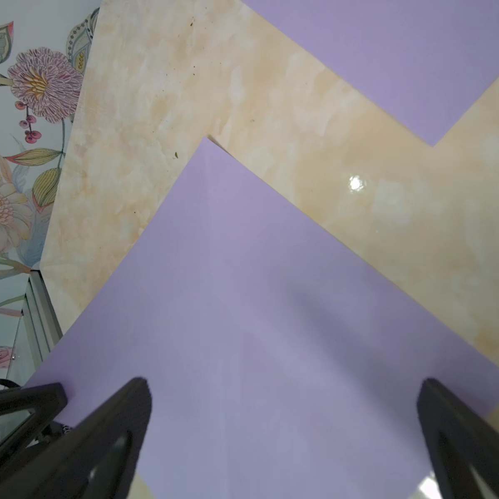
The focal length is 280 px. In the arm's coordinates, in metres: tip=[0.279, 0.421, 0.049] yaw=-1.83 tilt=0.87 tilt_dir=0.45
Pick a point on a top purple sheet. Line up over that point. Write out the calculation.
Top purple sheet: at (422, 54)
Where the gripper would land: (333, 376)
Gap right in the picture ~ 0.043 m
Gap up in the picture ~ 0.122 m
Picture right, in the arm's axes = (cos(yaw), sin(yaw)) = (cos(-1.83), sin(-1.83)) = (-0.256, -0.967)
Picture up, in the arm's axes = (-sin(yaw), cos(yaw)) = (0.967, -0.256)
Move = gap right * picture right + gap up * picture up = 0.043 * (-0.256, -0.967) + 0.122 * (0.967, -0.256) = (0.107, -0.073) m
Goal = tip + move = (0.279, 0.421) + (0.107, -0.073) = (0.386, 0.348) m
Length of the move = sqrt(0.107**2 + (-0.073)**2) = 0.130 m
Already lined up (within 0.02 m)? 0.130 >= 0.02, so no
